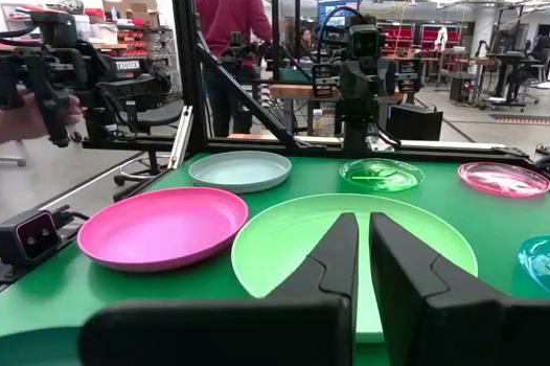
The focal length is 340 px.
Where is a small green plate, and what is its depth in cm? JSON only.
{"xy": [386, 176], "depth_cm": 63.3}
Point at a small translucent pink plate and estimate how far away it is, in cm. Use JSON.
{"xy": [502, 179], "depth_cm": 63.3}
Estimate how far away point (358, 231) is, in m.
0.092
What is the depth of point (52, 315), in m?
0.305
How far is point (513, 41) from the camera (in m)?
4.956
